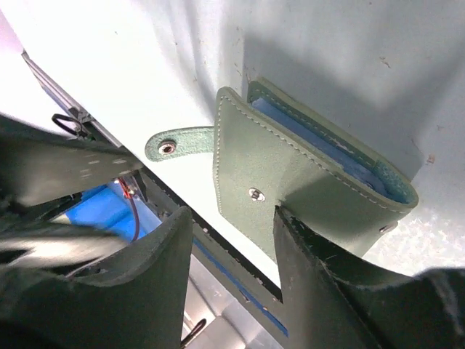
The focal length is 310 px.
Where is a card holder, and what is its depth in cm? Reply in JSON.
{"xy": [273, 171], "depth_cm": 12.7}
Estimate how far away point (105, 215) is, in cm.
70.0
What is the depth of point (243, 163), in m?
0.140
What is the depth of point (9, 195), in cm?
16.6
